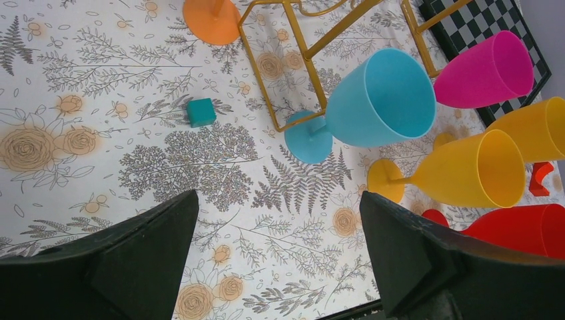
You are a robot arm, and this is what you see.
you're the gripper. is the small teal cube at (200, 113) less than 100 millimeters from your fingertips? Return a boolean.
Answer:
False
